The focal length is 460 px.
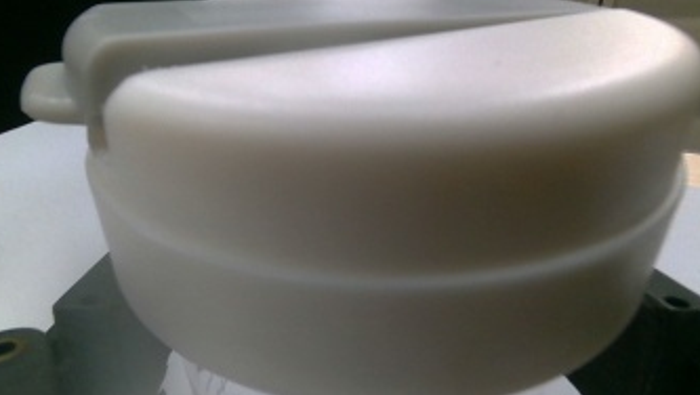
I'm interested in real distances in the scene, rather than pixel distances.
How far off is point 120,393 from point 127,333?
1.0cm

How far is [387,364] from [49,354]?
4.5cm

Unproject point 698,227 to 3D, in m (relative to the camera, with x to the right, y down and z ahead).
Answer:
(0.185, 0.017, 0.257)

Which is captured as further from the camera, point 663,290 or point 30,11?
point 30,11

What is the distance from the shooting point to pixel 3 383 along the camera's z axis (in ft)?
0.165

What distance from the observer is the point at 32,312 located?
0.214 meters

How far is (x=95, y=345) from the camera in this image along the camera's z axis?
6.5 cm

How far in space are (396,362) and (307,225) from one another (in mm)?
19

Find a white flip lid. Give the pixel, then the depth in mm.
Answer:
[396, 202], 46 mm

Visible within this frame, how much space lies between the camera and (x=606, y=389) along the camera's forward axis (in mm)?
82

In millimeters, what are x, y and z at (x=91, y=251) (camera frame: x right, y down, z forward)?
(-153, 31, 256)

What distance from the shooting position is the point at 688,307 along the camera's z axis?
0.234 ft

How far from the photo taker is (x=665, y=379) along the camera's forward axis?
0.241ft

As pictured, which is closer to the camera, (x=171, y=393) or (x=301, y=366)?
(x=301, y=366)

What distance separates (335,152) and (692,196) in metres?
0.316

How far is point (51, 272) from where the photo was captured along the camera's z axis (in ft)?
0.790

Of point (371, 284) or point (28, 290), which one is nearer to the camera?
point (371, 284)

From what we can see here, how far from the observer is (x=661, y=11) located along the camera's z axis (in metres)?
1.190
